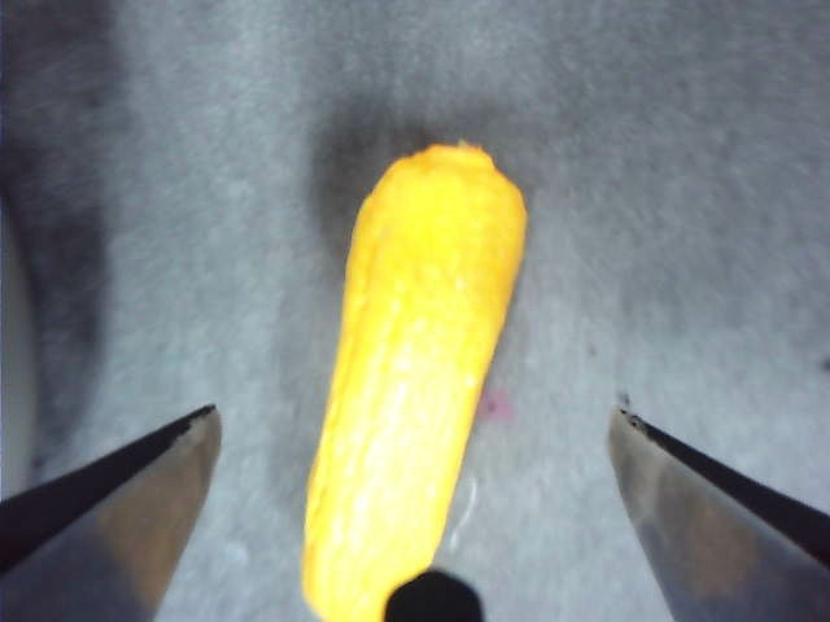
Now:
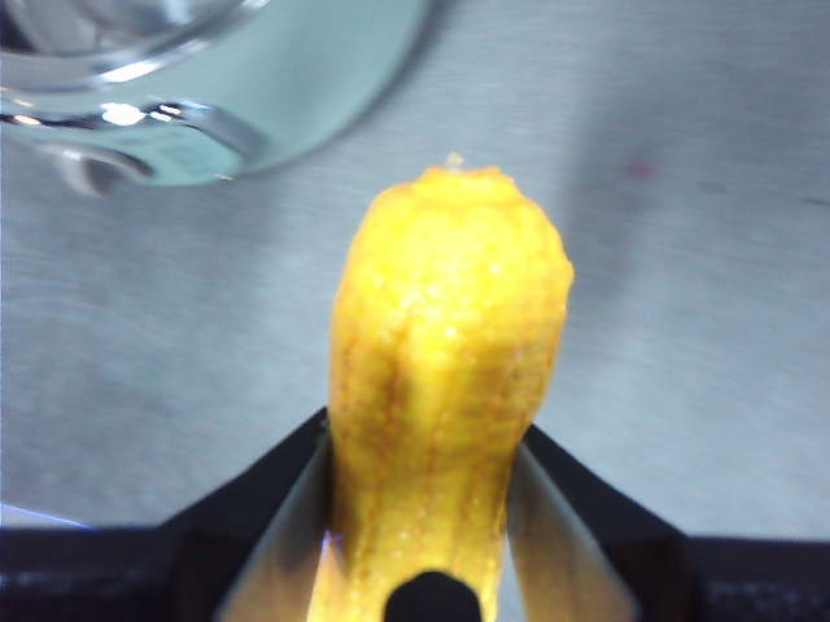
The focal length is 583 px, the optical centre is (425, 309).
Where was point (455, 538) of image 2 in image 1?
moved
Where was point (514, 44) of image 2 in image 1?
[210, 276]
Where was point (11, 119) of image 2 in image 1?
out of view
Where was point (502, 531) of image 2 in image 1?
moved
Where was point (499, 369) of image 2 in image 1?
moved
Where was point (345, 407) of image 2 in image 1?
moved
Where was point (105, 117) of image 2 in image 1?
out of view
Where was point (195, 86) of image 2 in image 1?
out of view
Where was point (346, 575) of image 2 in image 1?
moved
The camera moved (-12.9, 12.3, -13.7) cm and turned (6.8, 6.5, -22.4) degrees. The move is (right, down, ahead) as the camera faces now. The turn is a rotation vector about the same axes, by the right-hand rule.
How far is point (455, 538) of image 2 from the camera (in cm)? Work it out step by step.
Match in image 1: it moved, so can't triangulate
Estimated depth ≈ 10.6 cm
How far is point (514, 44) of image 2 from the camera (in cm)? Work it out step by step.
Match in image 1: (210, 276)
Lens distortion: small
Without the rotation = (210, 276) rotated by (-6.8, -6.5, 22.4) degrees = (152, 248)
Disparity in x = 152 − 514 = -362 px
Pixels from centre = 152 − 425 = -273 px
Depth = (focal length × move right − pixels from centre × move ahead) / disparity = (583 × (-12.9) − (-273) × (-13.7)) / (-362) = (-7520.7 − 3740.1) / (-362) = -11260.8 / (-362) = 31.1 cm
